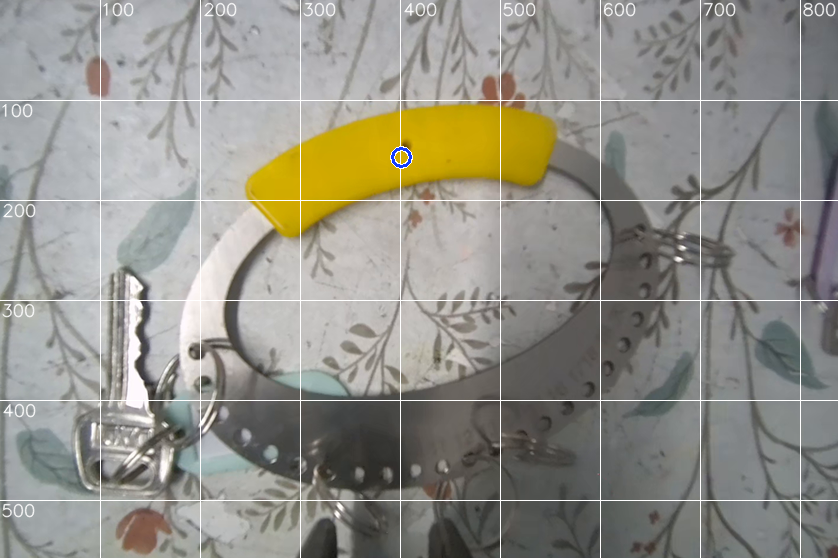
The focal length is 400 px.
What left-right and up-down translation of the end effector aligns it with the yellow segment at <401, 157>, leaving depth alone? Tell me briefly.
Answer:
Approximately 6 mm right and 76 mm up.
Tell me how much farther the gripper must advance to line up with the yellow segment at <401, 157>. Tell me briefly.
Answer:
The yellow segment at <401, 157>: 47 mm.
